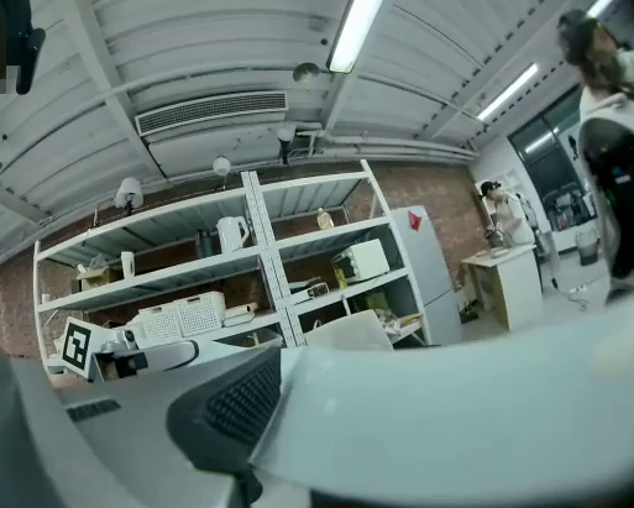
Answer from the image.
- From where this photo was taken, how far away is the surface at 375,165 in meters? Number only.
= 2.50
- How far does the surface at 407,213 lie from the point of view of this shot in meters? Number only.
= 1.56
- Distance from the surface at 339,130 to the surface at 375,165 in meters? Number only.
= 0.70
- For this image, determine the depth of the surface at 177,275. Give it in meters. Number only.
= 0.92
